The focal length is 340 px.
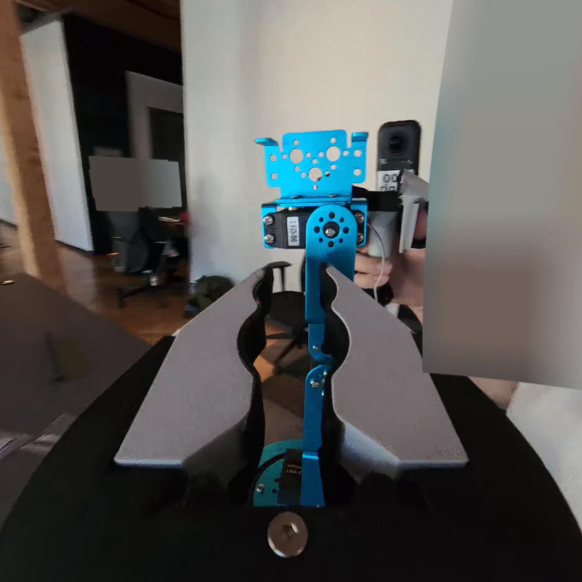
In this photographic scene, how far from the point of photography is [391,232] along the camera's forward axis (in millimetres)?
323

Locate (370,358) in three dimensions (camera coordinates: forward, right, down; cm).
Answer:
(8.6, 2.1, 1.7)

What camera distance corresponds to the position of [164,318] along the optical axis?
322.5 centimetres

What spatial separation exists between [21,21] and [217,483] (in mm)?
6884

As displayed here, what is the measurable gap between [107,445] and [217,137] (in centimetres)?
342.6

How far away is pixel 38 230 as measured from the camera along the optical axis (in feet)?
8.292

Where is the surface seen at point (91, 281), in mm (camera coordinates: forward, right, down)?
(4108, -2379, -113)

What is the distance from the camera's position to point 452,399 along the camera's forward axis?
74 millimetres

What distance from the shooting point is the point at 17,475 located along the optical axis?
349mm

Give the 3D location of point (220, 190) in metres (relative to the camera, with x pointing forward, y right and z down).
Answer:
(3.247, -0.658, -0.953)

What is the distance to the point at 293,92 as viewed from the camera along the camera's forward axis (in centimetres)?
256.5

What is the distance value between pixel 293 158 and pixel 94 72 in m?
5.865

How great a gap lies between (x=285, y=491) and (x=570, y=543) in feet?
0.726

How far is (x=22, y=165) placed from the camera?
236.8cm

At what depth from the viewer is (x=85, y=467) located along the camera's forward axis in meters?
0.063

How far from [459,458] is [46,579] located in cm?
6.9

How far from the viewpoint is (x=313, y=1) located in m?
2.325

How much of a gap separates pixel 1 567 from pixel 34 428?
463mm
